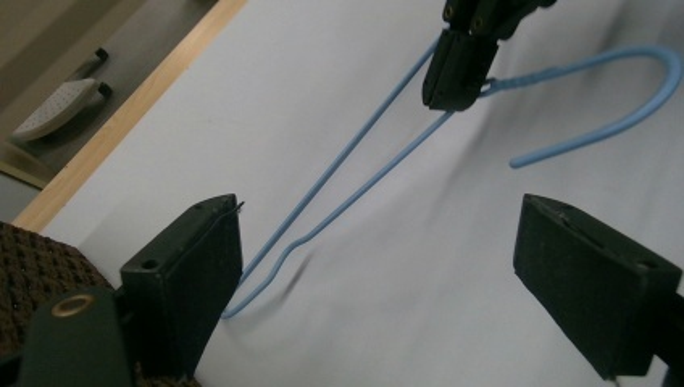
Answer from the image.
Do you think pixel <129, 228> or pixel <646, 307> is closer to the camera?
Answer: The closer one is pixel <646, 307>.
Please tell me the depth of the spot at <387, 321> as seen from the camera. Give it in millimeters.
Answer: Around 206 mm.
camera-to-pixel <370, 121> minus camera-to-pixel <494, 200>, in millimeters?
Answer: Estimated 62 mm.
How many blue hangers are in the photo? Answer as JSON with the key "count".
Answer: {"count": 1}
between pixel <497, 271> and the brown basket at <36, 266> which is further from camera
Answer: The farther one is the brown basket at <36, 266>.
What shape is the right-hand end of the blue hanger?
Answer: It is curved into an open hook.
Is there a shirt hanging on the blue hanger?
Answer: No, it's empty.
